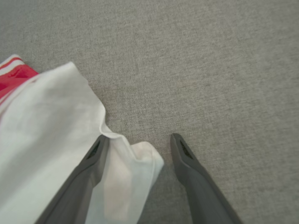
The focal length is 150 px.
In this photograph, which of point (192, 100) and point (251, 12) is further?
point (251, 12)

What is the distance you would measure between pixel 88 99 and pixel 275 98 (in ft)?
0.364

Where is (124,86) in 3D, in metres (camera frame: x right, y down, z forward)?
(-0.018, -0.018, 0.108)

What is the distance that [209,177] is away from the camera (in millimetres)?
73

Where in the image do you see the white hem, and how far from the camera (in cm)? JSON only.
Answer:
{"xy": [40, 130], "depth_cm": 7.8}

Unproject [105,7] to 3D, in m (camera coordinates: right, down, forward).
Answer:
(-0.040, -0.095, 0.142)

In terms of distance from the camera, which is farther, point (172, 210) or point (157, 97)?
point (157, 97)

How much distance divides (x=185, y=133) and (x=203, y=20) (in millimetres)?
87

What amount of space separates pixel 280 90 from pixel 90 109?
4.53 inches

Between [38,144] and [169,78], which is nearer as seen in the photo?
[38,144]

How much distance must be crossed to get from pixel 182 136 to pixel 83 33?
4.70 inches

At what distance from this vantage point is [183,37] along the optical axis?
11.8 cm

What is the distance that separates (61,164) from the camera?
83mm

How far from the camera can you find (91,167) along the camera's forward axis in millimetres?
70

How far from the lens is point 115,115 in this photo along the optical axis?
10.0cm

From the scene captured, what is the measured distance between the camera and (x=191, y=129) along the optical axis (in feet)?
0.305

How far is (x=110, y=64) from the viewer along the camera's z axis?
11.6cm

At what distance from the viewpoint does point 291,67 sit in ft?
0.333
